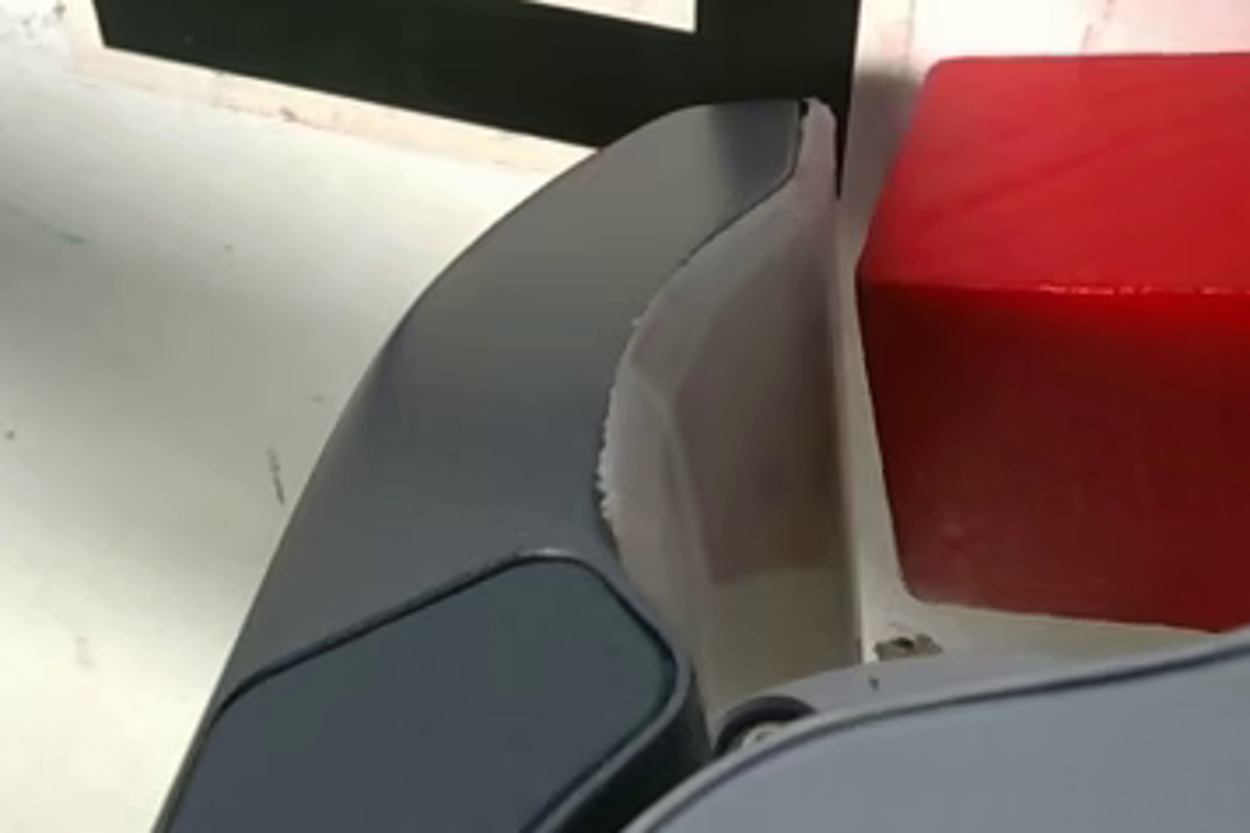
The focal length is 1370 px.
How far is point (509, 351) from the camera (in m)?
0.09
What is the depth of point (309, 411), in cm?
20.6
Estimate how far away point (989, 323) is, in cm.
11.3
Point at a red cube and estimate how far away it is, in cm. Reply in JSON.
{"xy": [1118, 323], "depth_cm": 11.0}
